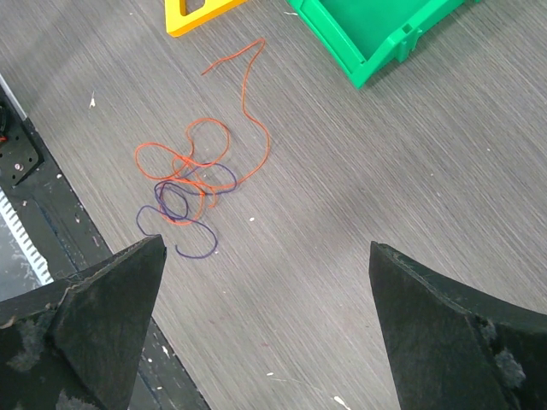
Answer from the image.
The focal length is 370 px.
Give me the range from the camera to the spot at pixel [319, 120].
Answer:
16.4 inches
What's the straight distance from the spot at pixel [319, 120] over to the spot at pixel [304, 330]?
Answer:
9.5 inches
Okay, how far behind the spot at pixel [304, 330] does the spot at pixel [58, 231] sit?
Answer:
3.7 inches
Please tell me the depth of the spot at pixel [322, 184] as seen from the camera.
Answer:
16.5 inches
How far is the spot at pixel [497, 230] from where the picture was taken?
Answer:
14.6 inches
does the spot at pixel [238, 378] sit further than 8 inches away from the lens
Answer:
yes
